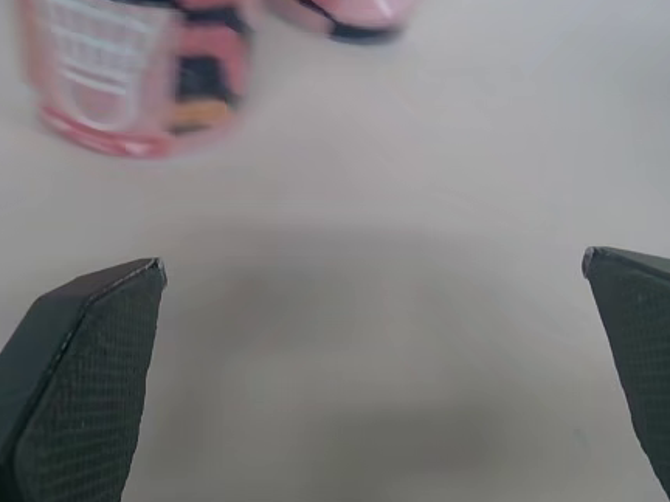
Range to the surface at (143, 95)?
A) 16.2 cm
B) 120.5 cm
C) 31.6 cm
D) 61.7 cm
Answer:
A)
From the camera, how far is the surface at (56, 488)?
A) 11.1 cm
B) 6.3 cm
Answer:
B)
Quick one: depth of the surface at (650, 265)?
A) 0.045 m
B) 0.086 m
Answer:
B)
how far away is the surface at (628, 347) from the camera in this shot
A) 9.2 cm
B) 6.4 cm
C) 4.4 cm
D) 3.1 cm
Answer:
A)
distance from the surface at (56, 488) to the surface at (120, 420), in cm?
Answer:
1.9 cm
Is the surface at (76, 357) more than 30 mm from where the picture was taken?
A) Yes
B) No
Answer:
A)
